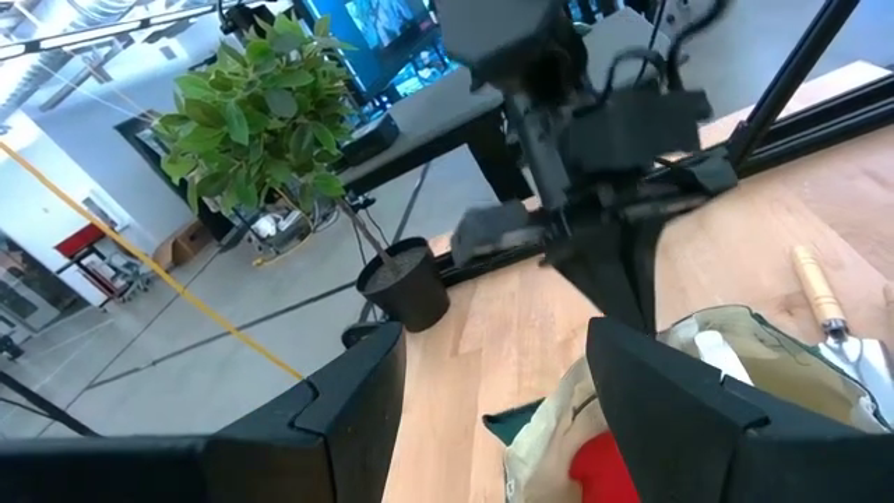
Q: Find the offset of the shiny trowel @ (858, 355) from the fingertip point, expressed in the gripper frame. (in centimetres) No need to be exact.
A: 29 right, 13 down, 19 forward
